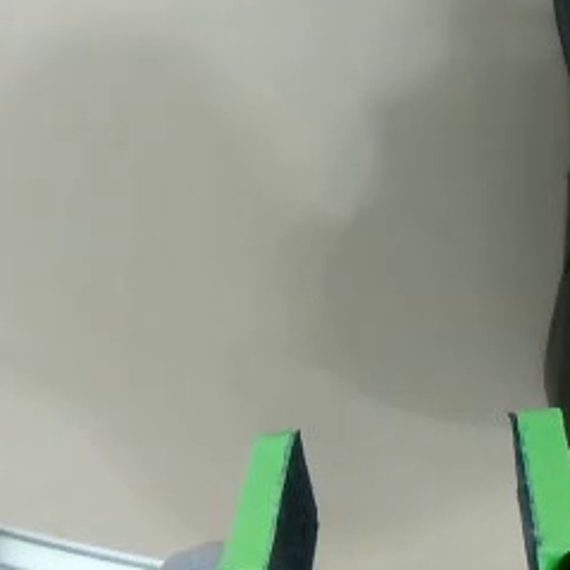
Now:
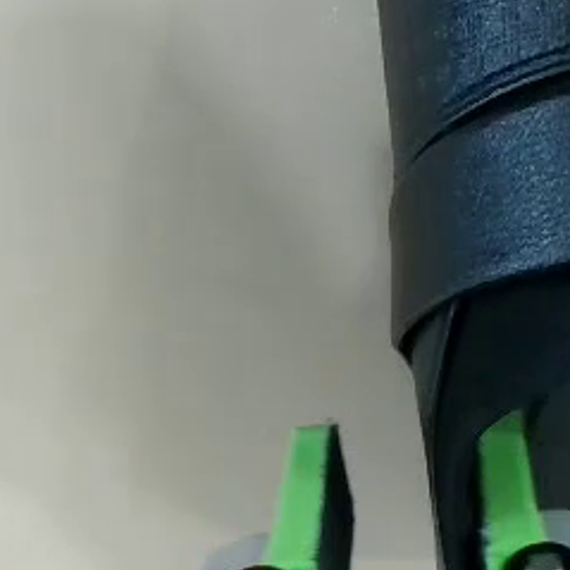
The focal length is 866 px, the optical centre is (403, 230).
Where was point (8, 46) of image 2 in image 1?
[284, 12]
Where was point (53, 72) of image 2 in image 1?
[316, 37]
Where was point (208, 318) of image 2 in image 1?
[392, 226]
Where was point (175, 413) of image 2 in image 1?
[349, 296]
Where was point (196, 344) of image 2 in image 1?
[379, 244]
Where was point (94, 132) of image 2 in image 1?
[338, 83]
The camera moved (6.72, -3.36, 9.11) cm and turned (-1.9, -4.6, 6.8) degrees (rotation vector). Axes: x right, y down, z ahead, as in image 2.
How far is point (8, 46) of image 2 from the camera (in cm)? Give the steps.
Same point in image 1: (284, 12)
Lens distortion: too large to triangulate
Depth by eye ≈ 18.6 cm
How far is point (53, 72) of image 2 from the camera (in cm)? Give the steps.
Same point in image 1: (316, 37)
Lens distortion: too large to triangulate
Depth by eye ≈ 18.8 cm
